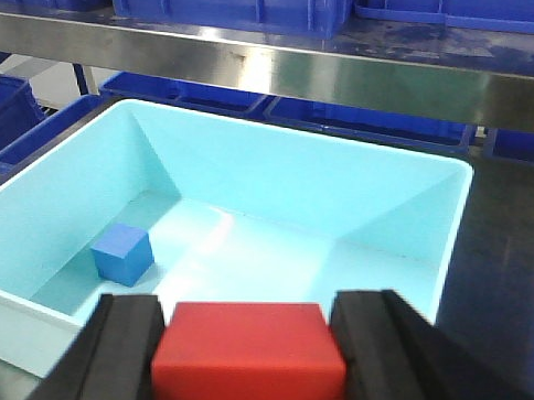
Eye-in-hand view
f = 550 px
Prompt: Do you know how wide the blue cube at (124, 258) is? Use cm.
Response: 4.6 cm

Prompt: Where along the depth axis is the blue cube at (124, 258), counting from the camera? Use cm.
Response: 43.1 cm

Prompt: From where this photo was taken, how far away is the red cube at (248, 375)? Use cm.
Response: 9.4 cm

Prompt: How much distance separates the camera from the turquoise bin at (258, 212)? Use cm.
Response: 51.4 cm

